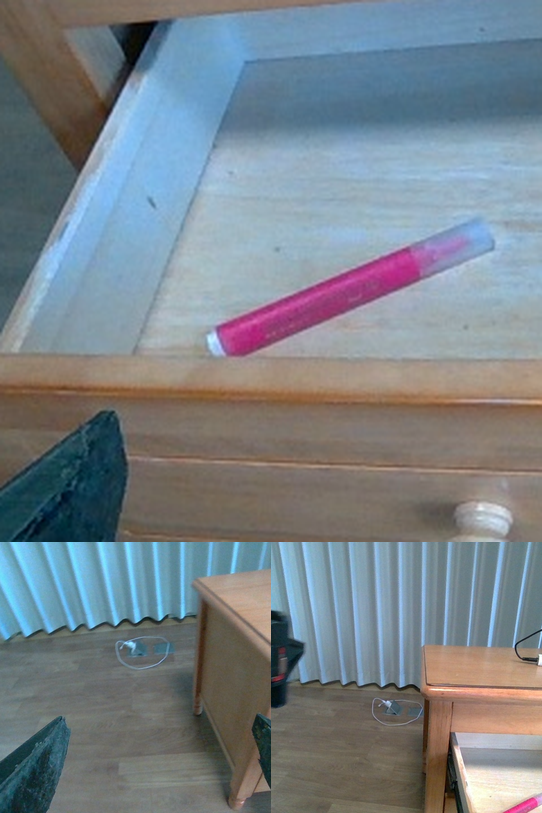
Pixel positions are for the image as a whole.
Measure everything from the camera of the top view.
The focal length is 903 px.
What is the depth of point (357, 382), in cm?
24.2
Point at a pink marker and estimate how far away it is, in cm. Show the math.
Pixel: (353, 288)
Edge pixels: (208, 350), (491, 232)
Span in pixels = √((491 - 208)² + (350 - 232)²) = 307 px
True span ≈ 13.2 cm
Depth = focal length · true span / span in pixels = 903 · 13.2 / 307 = 38.8 cm
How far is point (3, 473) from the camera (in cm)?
31.7
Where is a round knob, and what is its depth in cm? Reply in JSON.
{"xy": [479, 536], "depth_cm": 27.4}
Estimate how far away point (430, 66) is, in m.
0.483
